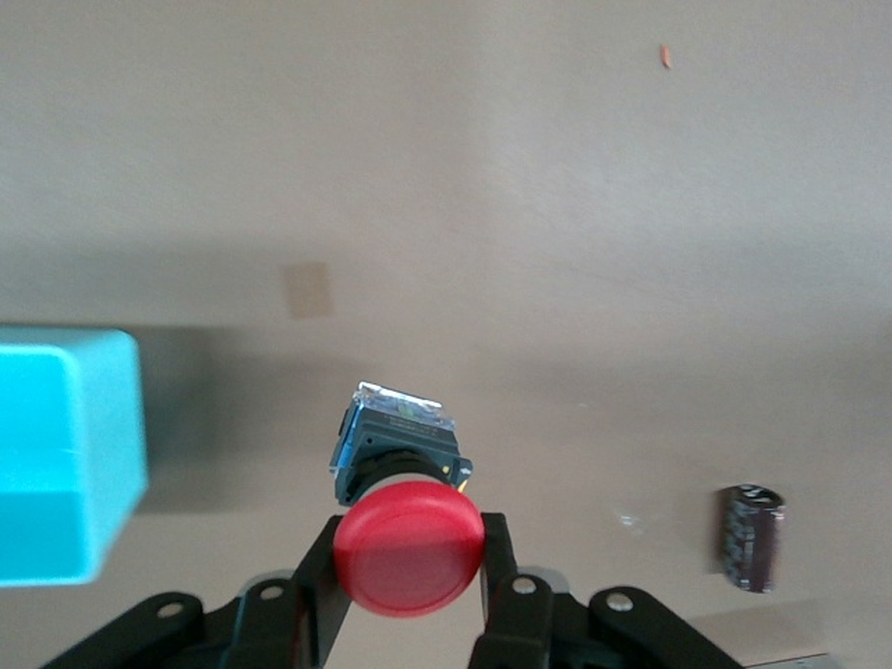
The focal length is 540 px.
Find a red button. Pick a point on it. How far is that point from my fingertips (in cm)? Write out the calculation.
Where the fingertips would meet: pixel (416, 544), depth: about 16.4 cm
Red button: pixel (410, 540), depth: about 12.9 cm
Forward = object depth - fingertip depth = 12.9 - 16.4 = -3.5 cm
Right of the fingertips: about 0.1 cm
Down from the fingertips: about -1.4 cm
Distance = sqrt(forward^2 + right^2 + down^2) = sqrt((-3.5)^2 + 0.1^2 + (-1.4)^2) = 3.8 cm
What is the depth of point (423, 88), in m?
0.276
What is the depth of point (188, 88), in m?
0.263
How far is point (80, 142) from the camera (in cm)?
26.3
